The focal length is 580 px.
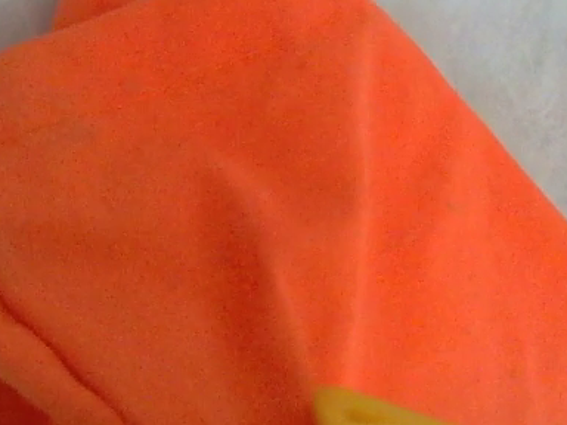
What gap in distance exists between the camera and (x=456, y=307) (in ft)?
0.495

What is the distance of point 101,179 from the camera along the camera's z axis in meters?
0.086

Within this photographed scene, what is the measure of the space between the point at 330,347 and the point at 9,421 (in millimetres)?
54

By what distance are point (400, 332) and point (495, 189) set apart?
0.055m

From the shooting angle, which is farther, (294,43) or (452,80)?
(452,80)

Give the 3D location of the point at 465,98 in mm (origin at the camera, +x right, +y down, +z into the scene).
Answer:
(71, -45, 228)

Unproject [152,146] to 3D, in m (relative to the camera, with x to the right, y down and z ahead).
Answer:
(-0.021, -0.011, 0.094)

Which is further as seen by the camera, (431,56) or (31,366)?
(431,56)

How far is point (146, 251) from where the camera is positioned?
0.086m

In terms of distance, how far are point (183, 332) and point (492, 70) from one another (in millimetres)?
198

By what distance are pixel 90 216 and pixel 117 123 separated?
17 millimetres

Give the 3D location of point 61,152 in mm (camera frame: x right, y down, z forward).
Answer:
(-33, -9, 85)

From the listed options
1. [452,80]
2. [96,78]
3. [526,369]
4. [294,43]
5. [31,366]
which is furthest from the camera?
[452,80]

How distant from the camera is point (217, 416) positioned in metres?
0.080

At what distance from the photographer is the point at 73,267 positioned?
80mm

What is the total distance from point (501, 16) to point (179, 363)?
206 mm

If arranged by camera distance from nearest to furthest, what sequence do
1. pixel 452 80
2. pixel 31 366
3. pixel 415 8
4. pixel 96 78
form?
pixel 31 366, pixel 96 78, pixel 415 8, pixel 452 80

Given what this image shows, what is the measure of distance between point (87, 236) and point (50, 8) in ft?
0.168

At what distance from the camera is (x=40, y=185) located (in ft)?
0.266

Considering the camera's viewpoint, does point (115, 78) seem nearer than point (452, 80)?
Yes

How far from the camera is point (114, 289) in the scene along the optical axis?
81 mm

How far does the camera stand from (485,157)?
0.166 m

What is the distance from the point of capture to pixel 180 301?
0.086m
